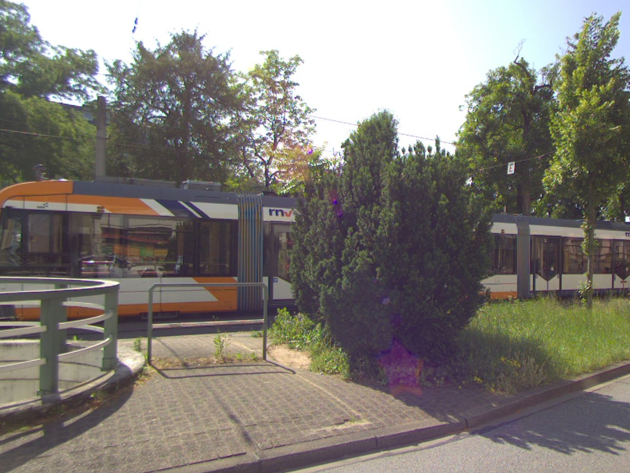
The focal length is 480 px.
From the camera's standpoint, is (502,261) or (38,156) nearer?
(502,261)

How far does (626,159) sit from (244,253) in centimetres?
948

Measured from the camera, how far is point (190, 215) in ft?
40.8

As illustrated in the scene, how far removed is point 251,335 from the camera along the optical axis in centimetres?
855

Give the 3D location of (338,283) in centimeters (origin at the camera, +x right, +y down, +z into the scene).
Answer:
(30, 57, 600)

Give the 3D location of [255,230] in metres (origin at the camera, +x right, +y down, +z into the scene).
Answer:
(-1.59, -0.15, 13.21)

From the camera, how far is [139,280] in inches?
469

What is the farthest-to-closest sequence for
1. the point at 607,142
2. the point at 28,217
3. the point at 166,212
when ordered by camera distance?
1. the point at 166,212
2. the point at 28,217
3. the point at 607,142

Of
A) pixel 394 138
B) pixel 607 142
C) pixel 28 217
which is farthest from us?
pixel 28 217

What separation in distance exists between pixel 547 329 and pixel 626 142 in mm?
5646

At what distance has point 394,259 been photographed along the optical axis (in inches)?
220

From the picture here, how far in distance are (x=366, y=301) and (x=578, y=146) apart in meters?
7.29

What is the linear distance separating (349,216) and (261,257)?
6.96 metres

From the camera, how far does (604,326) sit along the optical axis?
7.67 meters

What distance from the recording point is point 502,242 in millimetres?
17496

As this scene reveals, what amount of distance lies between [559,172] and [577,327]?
184 inches

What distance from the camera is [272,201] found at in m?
13.5

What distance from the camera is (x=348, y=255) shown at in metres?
5.81

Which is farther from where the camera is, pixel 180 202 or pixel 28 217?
pixel 180 202

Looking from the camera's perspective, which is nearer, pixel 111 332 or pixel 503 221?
pixel 111 332

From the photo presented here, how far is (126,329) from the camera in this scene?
10677 millimetres

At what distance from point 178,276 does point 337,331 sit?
715cm

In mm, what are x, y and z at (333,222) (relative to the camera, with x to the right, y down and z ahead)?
(272, -181, 6591)
